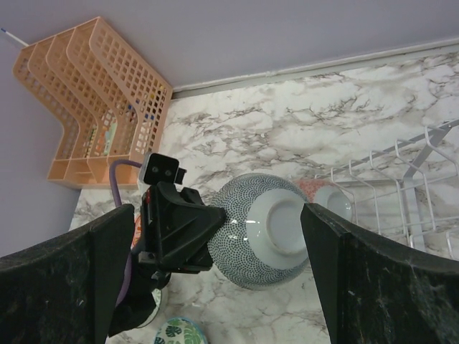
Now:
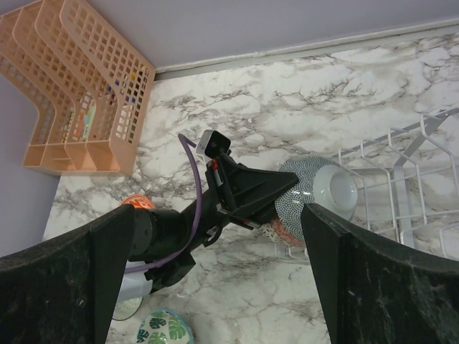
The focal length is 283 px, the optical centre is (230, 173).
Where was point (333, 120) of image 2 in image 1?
[343, 134]
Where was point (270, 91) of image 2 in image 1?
[282, 107]
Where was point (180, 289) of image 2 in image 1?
[195, 298]
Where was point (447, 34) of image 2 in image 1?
[451, 52]
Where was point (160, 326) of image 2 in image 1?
[175, 334]
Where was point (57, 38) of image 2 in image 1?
[85, 61]
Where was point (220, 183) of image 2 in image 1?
moved
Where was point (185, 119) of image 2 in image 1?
[201, 134]
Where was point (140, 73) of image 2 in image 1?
[159, 92]
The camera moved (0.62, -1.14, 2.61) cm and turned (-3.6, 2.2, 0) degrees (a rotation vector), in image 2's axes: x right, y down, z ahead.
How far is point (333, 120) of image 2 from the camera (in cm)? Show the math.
In image 1: (343, 134)
Lens distortion: small
With the camera's turn undone = (343, 134) rotated by (3.6, -2.2, 0) degrees = (332, 116)
Shift in y = 116 - 120 = -4 px, too small to triangulate
Estimated depth ≈ 54.1 cm
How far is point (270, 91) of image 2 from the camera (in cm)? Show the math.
In image 1: (282, 107)
Lens distortion: small
With the camera's turn undone = (282, 107) rotated by (3.6, -2.2, 0) degrees = (272, 88)
Shift in y = 88 - 91 = -3 px, too small to triangulate
Estimated depth ≈ 62.1 cm
